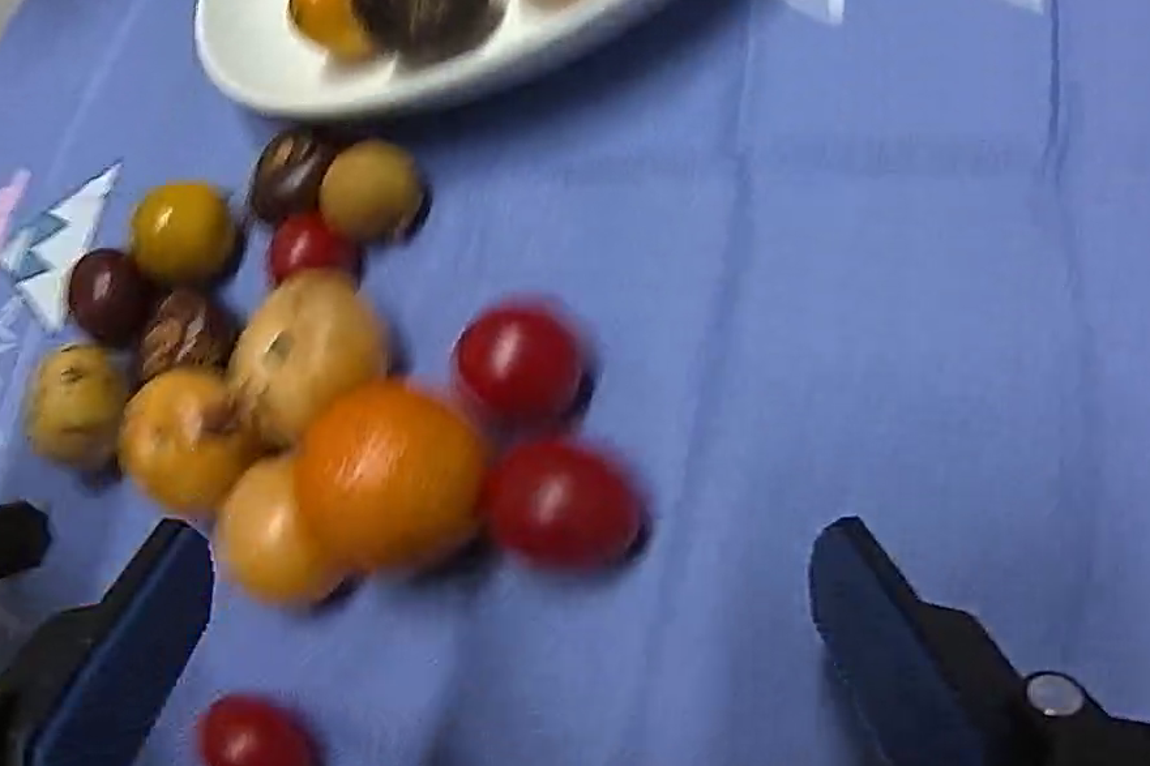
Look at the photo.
- How broad is the small red tomato at column 560, row 505?
(A) 11 cm
(B) 3 cm
(C) 6 cm
(D) 20 cm
- B
- Please identify which of the dark brown fruit at column 191, row 329 and the small red tomato at column 560, row 505 is nearest the camera.
(A) the small red tomato
(B) the dark brown fruit
- A
- need distance the dark brown fruit at column 191, row 329 to the small red tomato at column 560, row 505
(A) 14 cm
(B) 7 cm
(C) 4 cm
(D) 10 cm
- A
